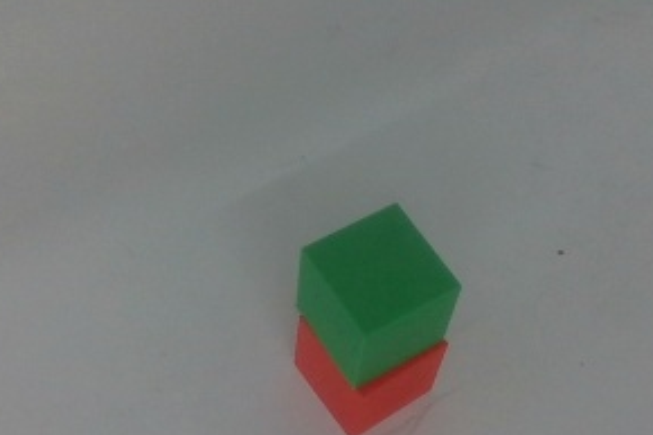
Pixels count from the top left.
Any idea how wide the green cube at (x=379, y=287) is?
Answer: About 6cm
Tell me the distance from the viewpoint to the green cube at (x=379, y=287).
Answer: About 42cm
